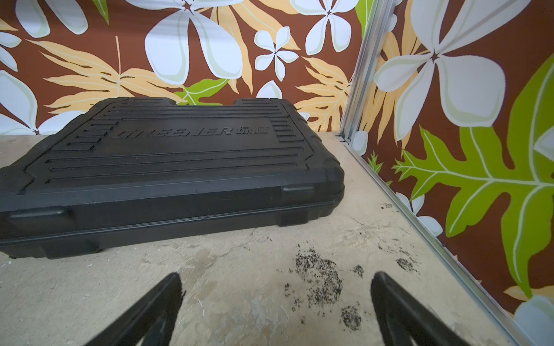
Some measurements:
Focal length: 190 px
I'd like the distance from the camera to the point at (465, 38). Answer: ~273 millimeters
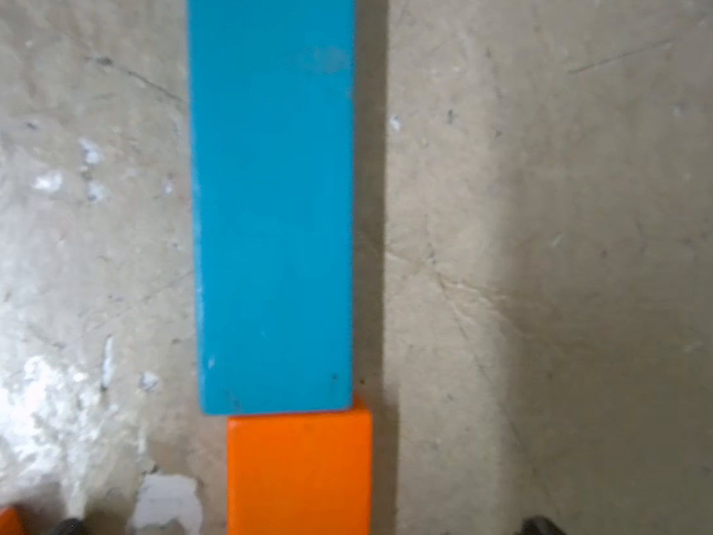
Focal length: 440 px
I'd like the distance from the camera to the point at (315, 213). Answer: ~80 millimeters
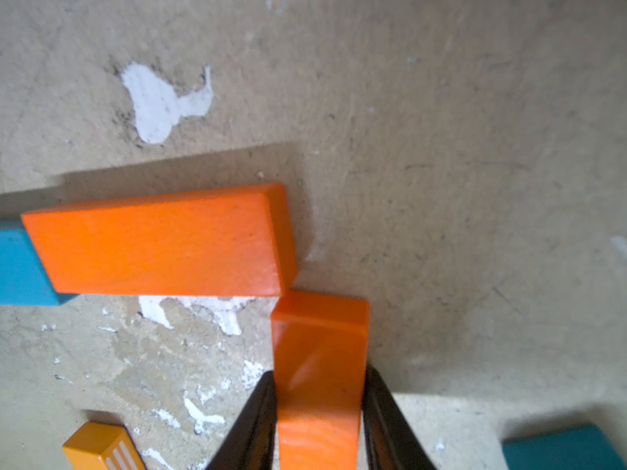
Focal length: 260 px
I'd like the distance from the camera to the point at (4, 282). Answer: ~102 millimeters
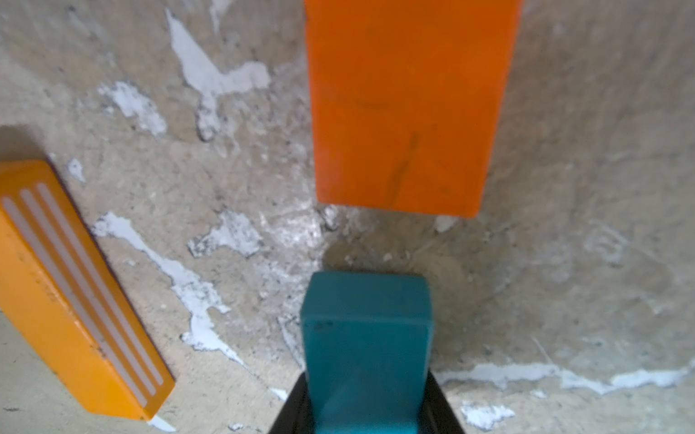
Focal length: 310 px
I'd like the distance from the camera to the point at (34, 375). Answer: ~147 millimeters
